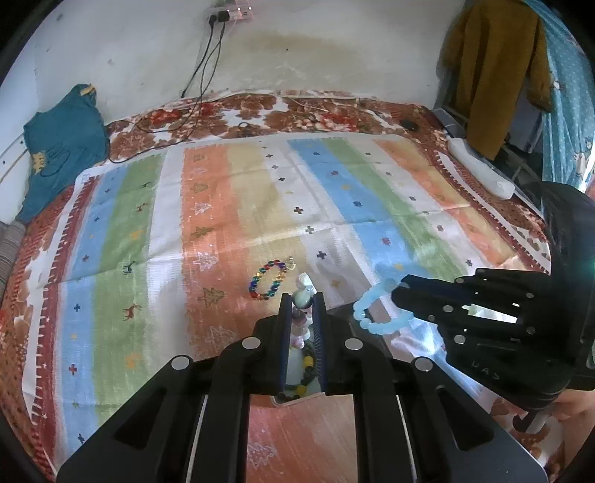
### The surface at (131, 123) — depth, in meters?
About 0.616 meters.

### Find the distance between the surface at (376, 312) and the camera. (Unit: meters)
I'd estimate 0.327 meters.

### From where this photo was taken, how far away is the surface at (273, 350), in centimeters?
About 7.6 centimeters from the camera.

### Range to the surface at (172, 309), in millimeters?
It's about 288 millimeters away.

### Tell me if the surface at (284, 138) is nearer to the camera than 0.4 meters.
no

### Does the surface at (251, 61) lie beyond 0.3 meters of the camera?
yes

